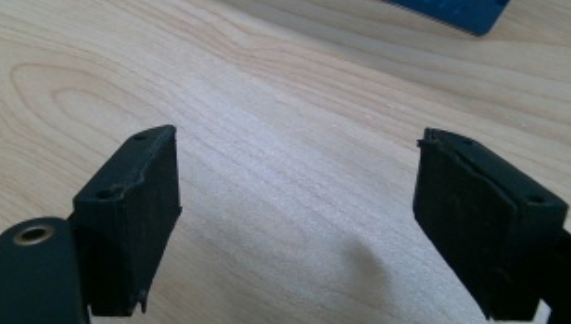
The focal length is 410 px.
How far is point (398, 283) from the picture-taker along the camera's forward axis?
0.393ft

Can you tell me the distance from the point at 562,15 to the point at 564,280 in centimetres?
16.4

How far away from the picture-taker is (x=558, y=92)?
160 mm

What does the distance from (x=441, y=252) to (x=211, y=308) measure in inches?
2.43

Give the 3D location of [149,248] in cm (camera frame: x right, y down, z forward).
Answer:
(-2.5, 1.6, 7.3)

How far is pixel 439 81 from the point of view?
0.158 metres

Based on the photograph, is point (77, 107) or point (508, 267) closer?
point (508, 267)

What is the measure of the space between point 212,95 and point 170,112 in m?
0.017

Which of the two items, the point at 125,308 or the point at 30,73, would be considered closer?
the point at 125,308

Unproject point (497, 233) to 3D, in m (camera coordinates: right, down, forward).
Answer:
(0.036, 0.012, 0.072)

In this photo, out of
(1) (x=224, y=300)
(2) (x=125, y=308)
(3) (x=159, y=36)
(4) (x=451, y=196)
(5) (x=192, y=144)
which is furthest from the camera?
(3) (x=159, y=36)

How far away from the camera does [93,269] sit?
2.49 inches

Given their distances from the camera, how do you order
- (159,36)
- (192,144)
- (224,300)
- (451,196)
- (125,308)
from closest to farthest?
1. (125,308)
2. (451,196)
3. (224,300)
4. (192,144)
5. (159,36)

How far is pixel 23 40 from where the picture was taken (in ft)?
0.497

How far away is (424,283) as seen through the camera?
120mm

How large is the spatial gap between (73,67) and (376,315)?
0.135 m

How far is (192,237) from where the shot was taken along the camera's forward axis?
0.397ft

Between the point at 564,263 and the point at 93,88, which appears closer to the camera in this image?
the point at 564,263

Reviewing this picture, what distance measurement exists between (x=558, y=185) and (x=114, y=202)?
0.466 ft

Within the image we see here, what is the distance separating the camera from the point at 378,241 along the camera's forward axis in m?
0.125

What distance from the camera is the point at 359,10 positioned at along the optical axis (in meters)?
0.174

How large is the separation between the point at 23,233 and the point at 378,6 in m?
0.162

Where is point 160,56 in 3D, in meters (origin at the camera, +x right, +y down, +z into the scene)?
(-0.049, -0.041, 0.153)
